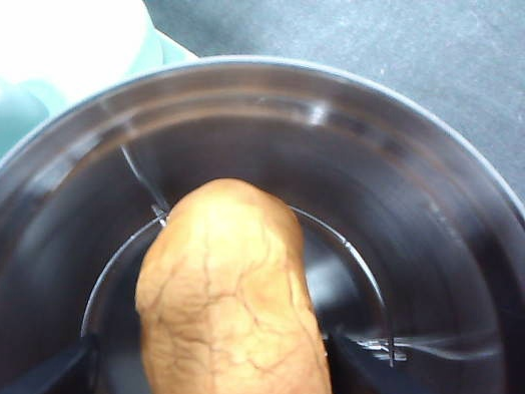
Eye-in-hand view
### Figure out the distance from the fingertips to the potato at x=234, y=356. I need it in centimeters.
About 2.9cm

